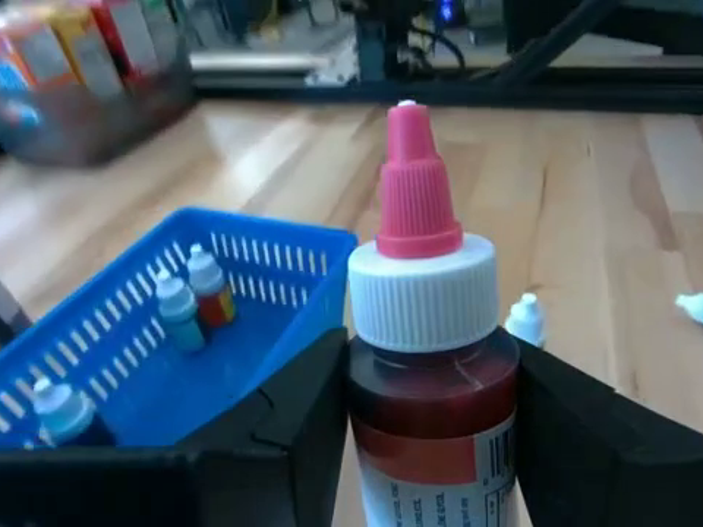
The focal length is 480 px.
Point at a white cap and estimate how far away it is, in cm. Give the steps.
Position in the image: (423, 299)
Edges: (352, 300), (496, 289)
Apparent span = √((496 − 352)² + (300 − 289)²) = 144 px
Real span ≈ 2.5 cm
Depth = focal length × real span / apparent span = 480 × 2.5 / 144 = 8.3 cm
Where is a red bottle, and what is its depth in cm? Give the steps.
Position in the image: (434, 352)
Edges: (353, 314), (497, 314)
Apparent span = 497 − 353 = 144 px
Real span ≈ 2.5 cm
Depth = focal length × real span / apparent span = 480 × 2.5 / 144 = 8.3 cm
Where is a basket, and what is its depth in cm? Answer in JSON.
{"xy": [160, 390], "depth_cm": 24.0}
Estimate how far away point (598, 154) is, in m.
0.400
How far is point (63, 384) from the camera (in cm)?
19.3
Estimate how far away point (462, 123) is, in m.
0.467
